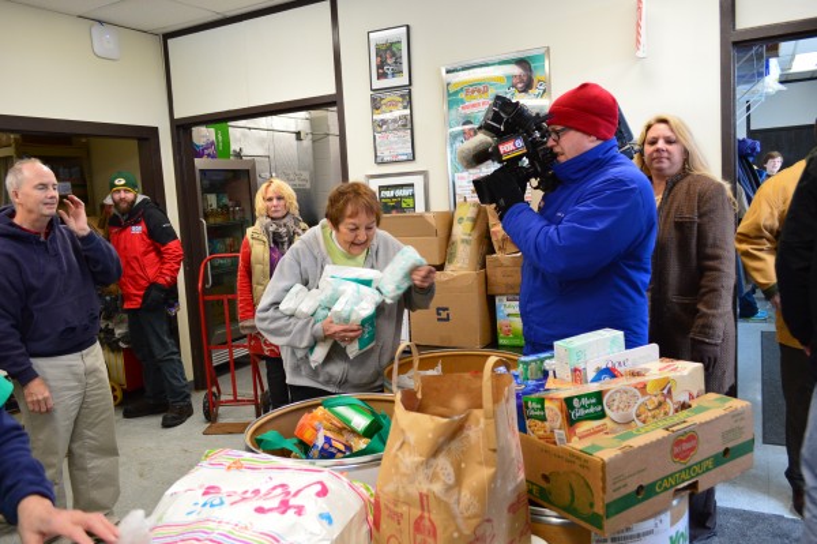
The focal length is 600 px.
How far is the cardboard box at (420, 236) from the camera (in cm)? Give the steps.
Edges: (380, 227), (451, 227)
True size ≈ 37.9 cm
Size in the image = 451 - 380 = 71 px
Depth = focal length · true size / size in the image = 600 · 37.9 / 71 = 320.3 cm
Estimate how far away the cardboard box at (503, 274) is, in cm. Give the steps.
Edges: (503, 254), (503, 295)
True size ≈ 20.7 cm
Size in the image = 295 - 254 = 41 px
Depth = focal length · true size / size in the image = 600 · 20.7 / 41 = 302.9 cm
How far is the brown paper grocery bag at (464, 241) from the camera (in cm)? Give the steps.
Edges: (475, 201), (463, 271)
True size ≈ 36.8 cm
Size in the image = √((475 - 463)² + (271 - 201)²) = 71 px
Depth = focal length · true size / size in the image = 600 · 36.8 / 71 = 311.0 cm
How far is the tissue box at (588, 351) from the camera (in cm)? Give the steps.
Edges: (554, 367), (625, 348)
True size ≈ 14.5 cm
Size in the image = √((625 - 554)² + (367 - 348)²) = 73 px
Depth = focal length · true size / size in the image = 600 · 14.5 / 73 = 119.2 cm
